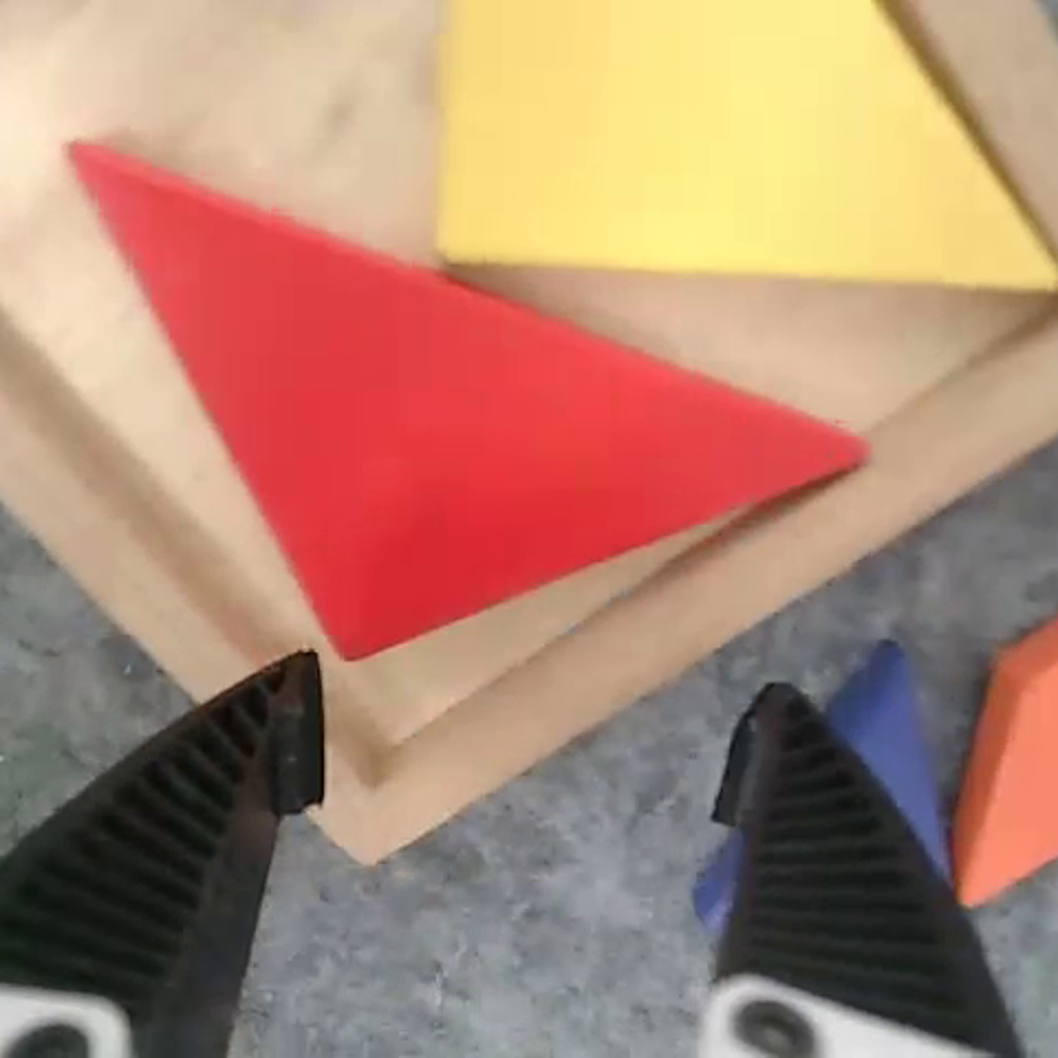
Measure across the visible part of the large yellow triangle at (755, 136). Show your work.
Actual size: about 5.7 cm
Edge pixels: (443, 121), (980, 147)
Size in pixels = sqrt((980 - 443)^2 + (147 - 121)^2) = 538 px
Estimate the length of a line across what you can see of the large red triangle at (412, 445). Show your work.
Actual size: about 4.8 cm
Edge pixels: (335, 648), (472, 290)
Size in pixels = sqrt((472 - 335)^2 + (648 - 290)^2) = 383 px
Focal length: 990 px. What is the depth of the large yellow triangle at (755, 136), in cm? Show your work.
Distance from the camera = focal length * actual size / size in pixels = 990 * 5.7 / 538 = 10.5 cm
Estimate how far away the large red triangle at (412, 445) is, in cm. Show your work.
Distance from the camera = focal length * actual size / size in pixels = 990 * 4.8 / 383 = 12.4 cm
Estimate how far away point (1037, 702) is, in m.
0.13
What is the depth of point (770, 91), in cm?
10.5
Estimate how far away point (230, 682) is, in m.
0.13
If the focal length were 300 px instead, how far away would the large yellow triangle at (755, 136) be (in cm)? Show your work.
Distance from the camera = focal length * actual size / size in pixels = 300 * 5.7 / 538 = 3.2 cm
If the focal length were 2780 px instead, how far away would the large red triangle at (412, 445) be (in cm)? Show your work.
Distance from the camera = focal length * actual size / size in pixels = 2780 * 4.8 / 383 = 34.8 cm
